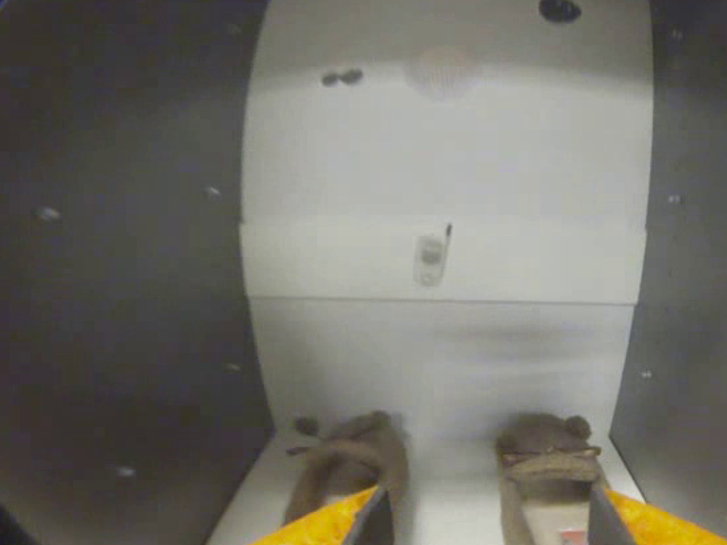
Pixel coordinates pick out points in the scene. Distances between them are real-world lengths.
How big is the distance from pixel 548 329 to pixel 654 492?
0.186m

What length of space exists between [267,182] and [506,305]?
0.802ft

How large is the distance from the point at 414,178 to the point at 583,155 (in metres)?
0.143

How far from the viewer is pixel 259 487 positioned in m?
0.322

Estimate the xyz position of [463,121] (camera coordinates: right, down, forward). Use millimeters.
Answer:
(74, -146, 337)

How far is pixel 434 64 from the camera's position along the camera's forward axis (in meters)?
0.334

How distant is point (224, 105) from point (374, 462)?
0.327 m

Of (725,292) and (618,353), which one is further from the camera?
(618,353)

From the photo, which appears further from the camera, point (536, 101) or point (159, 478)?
point (536, 101)

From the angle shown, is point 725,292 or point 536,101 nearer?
point 725,292

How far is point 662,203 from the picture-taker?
0.920 ft

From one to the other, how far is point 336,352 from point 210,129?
0.247 metres

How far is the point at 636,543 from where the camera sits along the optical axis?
77 millimetres

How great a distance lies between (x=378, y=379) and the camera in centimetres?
39.5

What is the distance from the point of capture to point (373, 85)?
347 mm

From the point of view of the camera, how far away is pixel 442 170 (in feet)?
1.142

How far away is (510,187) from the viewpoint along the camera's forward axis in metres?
0.338

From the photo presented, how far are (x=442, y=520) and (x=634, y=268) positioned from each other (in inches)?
11.40

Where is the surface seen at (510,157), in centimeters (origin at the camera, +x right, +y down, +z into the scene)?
(11.4, -11.2, 33.4)

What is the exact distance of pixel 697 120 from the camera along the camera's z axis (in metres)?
0.216

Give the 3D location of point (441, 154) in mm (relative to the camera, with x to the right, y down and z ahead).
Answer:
(58, -113, 346)
